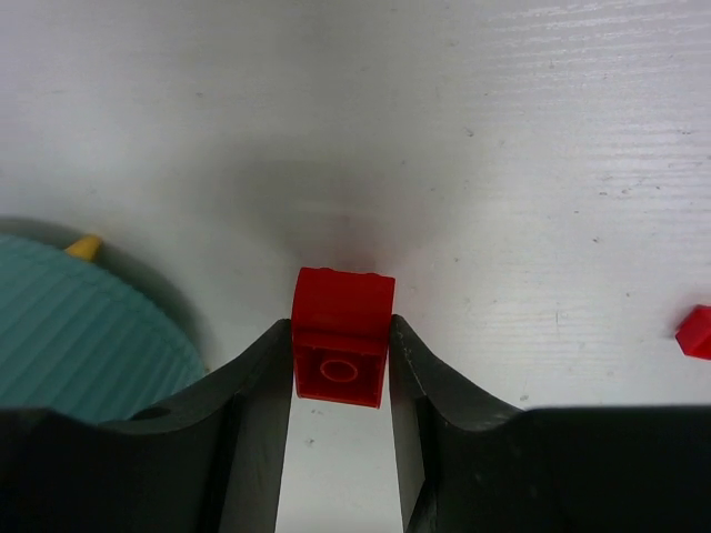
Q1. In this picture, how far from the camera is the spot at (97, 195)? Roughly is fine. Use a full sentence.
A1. In this image, the depth of the spot at (97, 195) is roughly 159 mm.

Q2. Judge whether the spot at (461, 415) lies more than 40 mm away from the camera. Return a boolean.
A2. True

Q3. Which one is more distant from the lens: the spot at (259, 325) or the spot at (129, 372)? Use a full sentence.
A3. Of the pair the spot at (259, 325) and the spot at (129, 372), the one farther out is the spot at (259, 325).

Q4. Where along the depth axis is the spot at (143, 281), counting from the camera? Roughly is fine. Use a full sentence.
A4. The distance from the camera to the spot at (143, 281) is 186 mm.

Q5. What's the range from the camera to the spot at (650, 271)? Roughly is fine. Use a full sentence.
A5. The estimated depth of the spot at (650, 271) from the camera is 146 mm.

